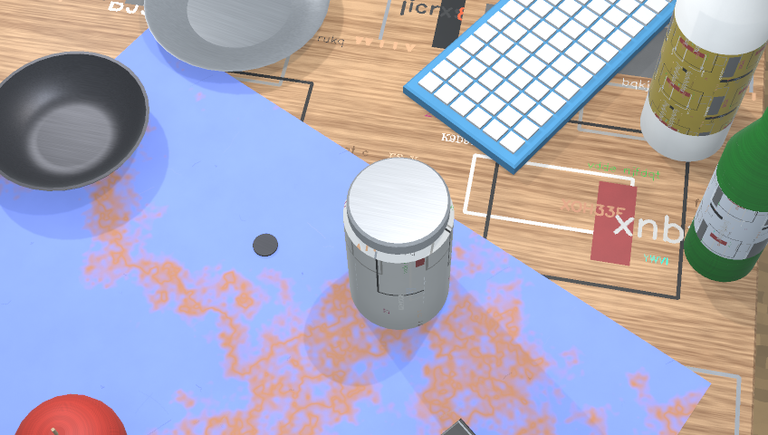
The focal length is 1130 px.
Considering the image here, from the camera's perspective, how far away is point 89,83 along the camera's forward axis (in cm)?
102.8

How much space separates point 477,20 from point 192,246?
0.339 metres

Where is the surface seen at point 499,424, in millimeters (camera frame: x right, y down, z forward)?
(89, 159, 874)

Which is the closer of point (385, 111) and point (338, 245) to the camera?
point (338, 245)

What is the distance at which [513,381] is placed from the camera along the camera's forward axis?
89.1 cm

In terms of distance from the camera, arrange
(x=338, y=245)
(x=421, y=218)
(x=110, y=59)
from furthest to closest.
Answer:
(x=110, y=59)
(x=338, y=245)
(x=421, y=218)

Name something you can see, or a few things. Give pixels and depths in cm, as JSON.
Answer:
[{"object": "bowl", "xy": [70, 120], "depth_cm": 101.7}, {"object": "coin", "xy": [264, 245], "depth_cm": 95.3}]

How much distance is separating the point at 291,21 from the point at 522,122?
0.243 m

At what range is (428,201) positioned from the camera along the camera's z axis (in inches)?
31.85

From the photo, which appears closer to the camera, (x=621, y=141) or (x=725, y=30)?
(x=725, y=30)

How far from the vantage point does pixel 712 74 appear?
2.893 feet

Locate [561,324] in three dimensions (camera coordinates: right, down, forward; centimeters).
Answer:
(14.3, 8.7, 91.4)

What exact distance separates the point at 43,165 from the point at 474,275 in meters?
0.389

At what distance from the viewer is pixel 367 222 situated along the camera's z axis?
0.802 meters

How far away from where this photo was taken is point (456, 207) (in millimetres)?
971

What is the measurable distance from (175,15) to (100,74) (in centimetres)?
9.6

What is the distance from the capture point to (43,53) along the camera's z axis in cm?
106.1

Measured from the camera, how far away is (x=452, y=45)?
103.9 centimetres
